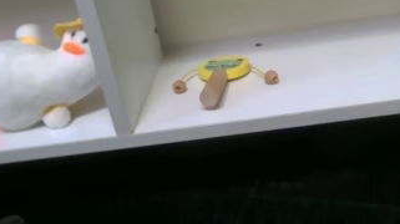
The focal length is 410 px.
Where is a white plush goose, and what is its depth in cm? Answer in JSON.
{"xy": [23, 88], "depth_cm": 33.2}
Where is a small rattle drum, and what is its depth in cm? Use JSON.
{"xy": [222, 78], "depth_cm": 37.8}
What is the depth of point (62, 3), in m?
0.454
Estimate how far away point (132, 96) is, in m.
0.339
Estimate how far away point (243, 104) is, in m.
0.343
